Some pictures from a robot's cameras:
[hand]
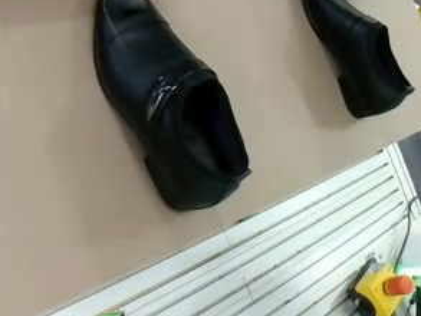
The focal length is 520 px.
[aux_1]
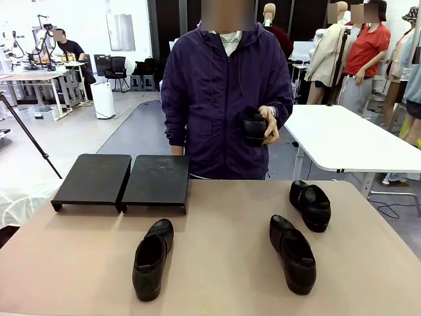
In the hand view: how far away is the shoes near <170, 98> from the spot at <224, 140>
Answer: About 7.4 cm
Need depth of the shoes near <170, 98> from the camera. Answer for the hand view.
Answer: About 50.2 cm
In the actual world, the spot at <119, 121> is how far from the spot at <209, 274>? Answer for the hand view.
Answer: About 28.6 cm
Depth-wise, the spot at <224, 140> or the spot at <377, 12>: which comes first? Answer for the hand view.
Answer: The spot at <224, 140>
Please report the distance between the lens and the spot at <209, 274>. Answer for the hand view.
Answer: About 73.0 cm
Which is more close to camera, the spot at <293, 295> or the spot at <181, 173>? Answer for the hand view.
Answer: The spot at <181, 173>
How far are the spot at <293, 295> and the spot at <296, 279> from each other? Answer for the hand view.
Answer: About 2.7 cm
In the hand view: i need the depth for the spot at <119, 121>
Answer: About 55.5 cm
